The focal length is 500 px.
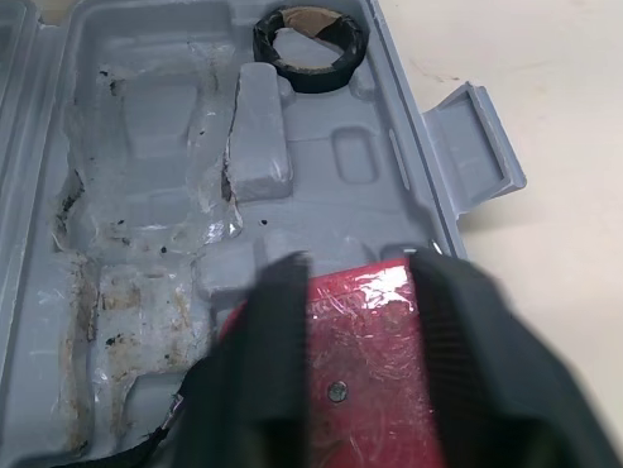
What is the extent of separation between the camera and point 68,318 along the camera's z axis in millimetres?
135

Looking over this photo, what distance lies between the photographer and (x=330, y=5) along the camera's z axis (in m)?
0.207

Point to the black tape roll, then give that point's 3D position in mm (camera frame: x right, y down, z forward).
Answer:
(311, 41), at (0, -82, 208)

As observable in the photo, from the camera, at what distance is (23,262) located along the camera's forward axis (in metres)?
0.139

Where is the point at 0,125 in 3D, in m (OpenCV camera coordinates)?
(-0.103, -0.036, 0.162)

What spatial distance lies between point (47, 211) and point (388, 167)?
114mm

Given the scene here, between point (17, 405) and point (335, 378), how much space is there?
0.082 m

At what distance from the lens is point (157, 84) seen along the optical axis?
0.200m

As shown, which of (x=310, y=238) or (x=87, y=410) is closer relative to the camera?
(x=87, y=410)

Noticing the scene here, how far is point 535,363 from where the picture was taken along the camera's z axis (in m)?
0.065

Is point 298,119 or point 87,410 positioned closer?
point 87,410

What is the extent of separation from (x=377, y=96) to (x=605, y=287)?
10.7 centimetres

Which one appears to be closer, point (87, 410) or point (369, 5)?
point (87, 410)

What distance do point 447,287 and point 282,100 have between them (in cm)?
13.0

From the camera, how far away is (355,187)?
179 mm

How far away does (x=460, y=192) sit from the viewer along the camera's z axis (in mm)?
156

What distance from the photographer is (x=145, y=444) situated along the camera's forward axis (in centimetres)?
12.5

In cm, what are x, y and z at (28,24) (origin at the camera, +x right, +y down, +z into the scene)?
(-10.8, -8.0, 18.4)
